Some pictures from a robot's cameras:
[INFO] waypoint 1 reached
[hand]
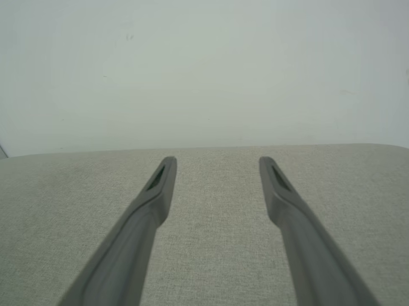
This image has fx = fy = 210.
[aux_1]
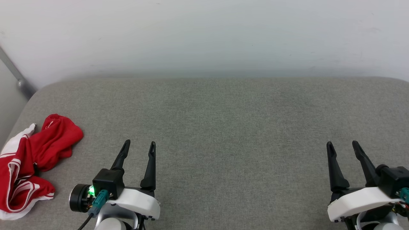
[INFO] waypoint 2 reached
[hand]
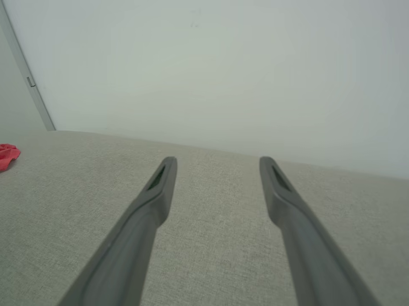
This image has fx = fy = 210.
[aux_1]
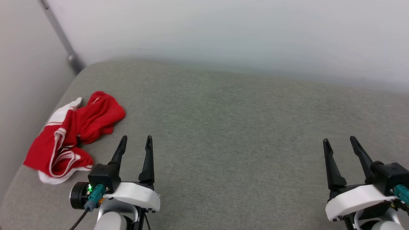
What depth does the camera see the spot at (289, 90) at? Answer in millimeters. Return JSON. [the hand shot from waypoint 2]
{"answer_mm": 495}
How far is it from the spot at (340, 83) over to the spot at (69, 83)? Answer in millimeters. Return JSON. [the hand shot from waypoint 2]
{"answer_mm": 827}
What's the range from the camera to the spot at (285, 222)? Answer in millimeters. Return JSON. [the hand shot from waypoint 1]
{"answer_mm": 74}
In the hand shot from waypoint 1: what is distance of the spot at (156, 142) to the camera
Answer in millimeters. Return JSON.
{"answer_mm": 679}
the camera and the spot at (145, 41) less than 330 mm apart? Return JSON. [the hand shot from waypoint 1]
{"answer": false}
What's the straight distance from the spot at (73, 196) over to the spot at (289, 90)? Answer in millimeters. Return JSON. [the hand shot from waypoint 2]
{"answer_mm": 495}
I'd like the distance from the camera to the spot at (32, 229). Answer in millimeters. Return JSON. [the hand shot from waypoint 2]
{"answer_mm": 285}
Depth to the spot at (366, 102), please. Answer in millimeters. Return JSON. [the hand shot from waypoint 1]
{"answer_mm": 521}
